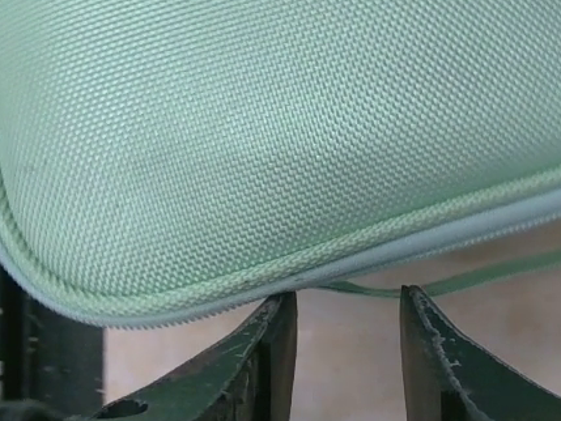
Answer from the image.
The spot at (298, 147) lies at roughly 4.9 in from the camera.
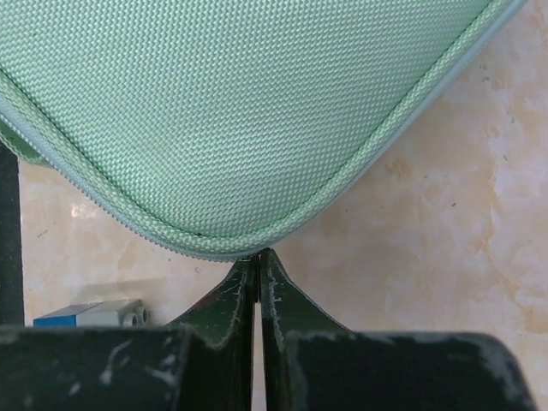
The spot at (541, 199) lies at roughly 8.2 in from the camera.
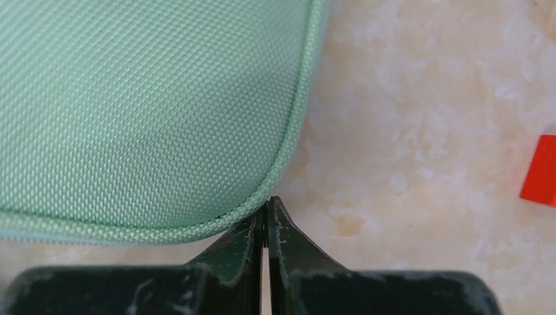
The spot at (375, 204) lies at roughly 8.7 in from the camera.
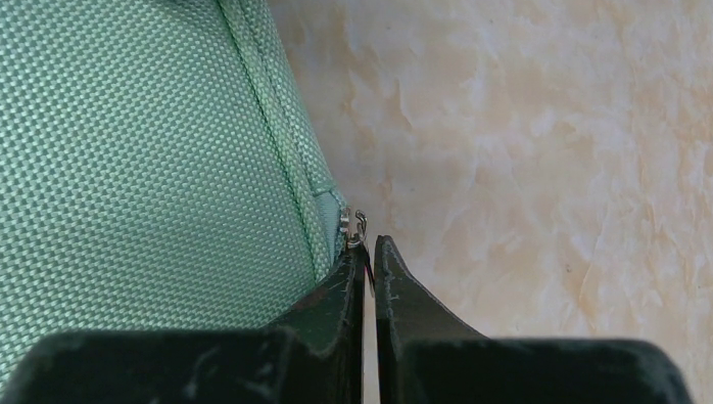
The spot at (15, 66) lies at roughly 3.9 in from the camera.
